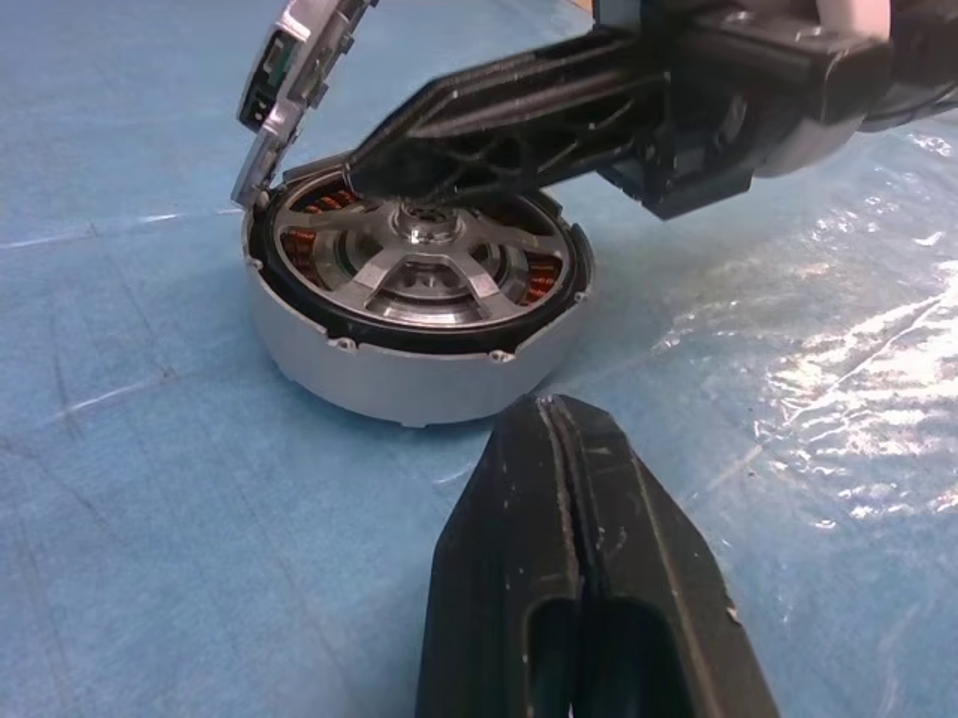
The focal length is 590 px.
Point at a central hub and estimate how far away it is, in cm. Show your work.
Location: (421, 223)
Opposite edges: (395, 223), (460, 223)
Size in the image = 460 - 395 = 65 px
Actual size ≈ 1.7 cm
Distance = focal length * actual size / size in the image = 590 * 1.7 / 65 = 15.4 cm
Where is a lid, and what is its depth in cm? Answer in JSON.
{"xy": [310, 33], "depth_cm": 11.2}
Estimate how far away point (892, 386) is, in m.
0.193
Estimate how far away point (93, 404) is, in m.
0.135
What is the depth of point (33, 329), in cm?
14.7
